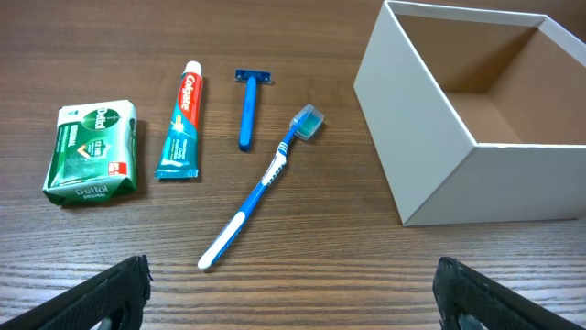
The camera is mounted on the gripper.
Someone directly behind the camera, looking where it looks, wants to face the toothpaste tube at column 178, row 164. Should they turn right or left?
left
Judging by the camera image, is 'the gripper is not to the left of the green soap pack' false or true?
true
